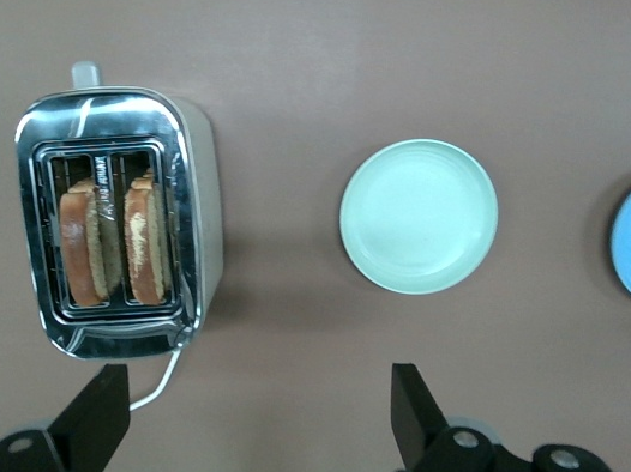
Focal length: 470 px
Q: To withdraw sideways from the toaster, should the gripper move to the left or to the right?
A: right
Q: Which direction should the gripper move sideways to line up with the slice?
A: left
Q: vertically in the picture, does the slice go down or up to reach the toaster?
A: up
